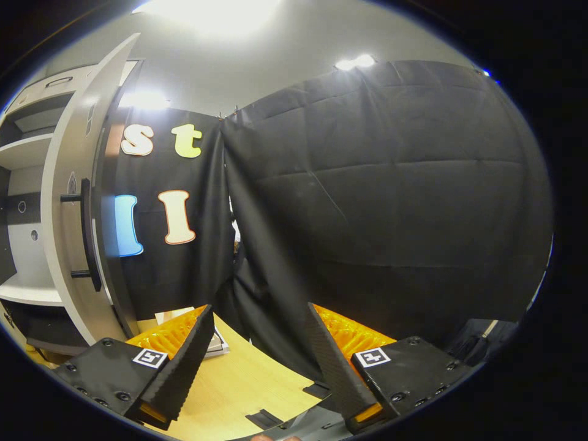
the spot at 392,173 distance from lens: 0.588 m
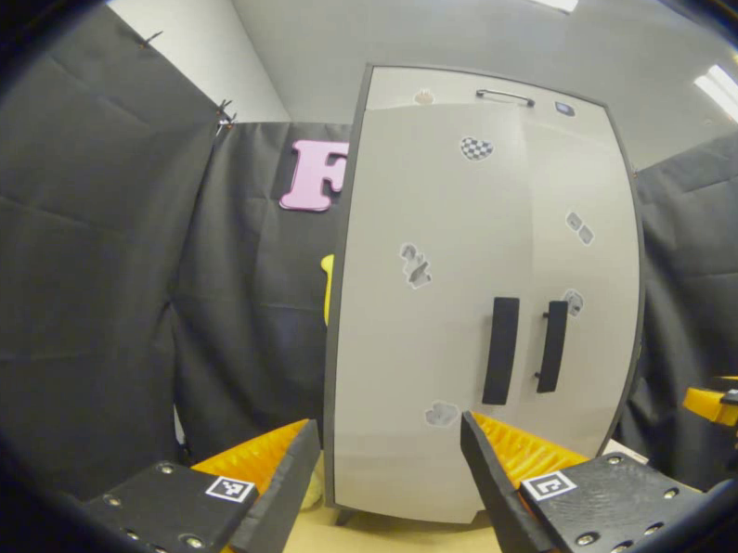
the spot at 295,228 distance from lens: 1.020 m
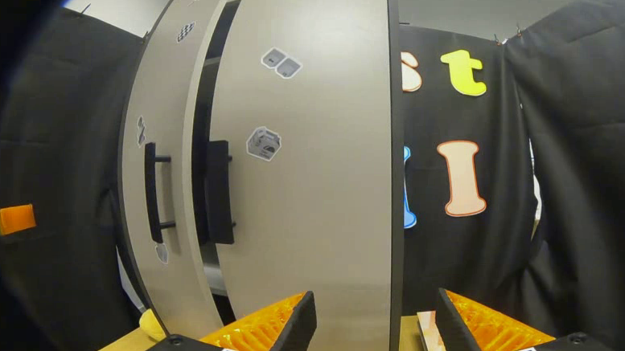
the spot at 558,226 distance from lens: 0.573 m
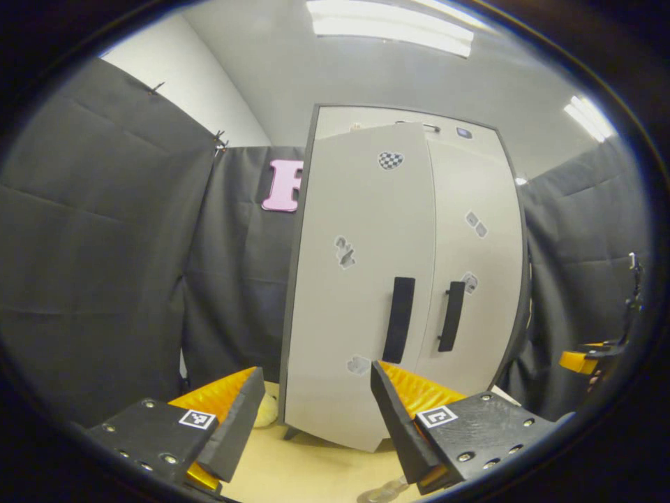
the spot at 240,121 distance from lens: 1.681 m
